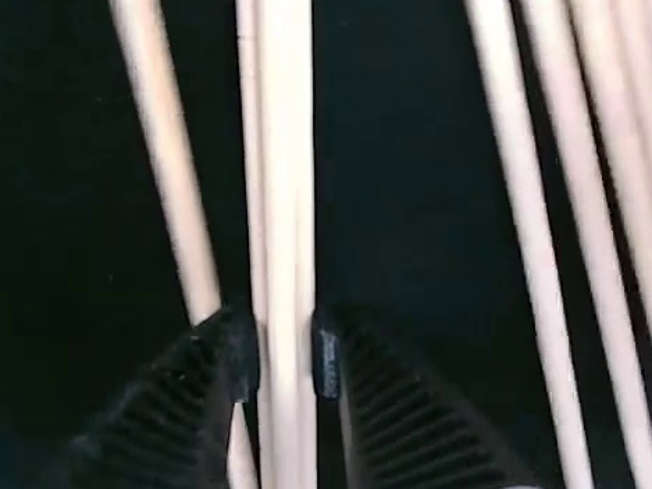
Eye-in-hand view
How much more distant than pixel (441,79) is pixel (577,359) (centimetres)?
2.5

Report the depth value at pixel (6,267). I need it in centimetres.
11.5

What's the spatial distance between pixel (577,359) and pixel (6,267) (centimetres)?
11.2

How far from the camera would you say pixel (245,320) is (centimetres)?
11.7

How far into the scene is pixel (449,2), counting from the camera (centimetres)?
10.0

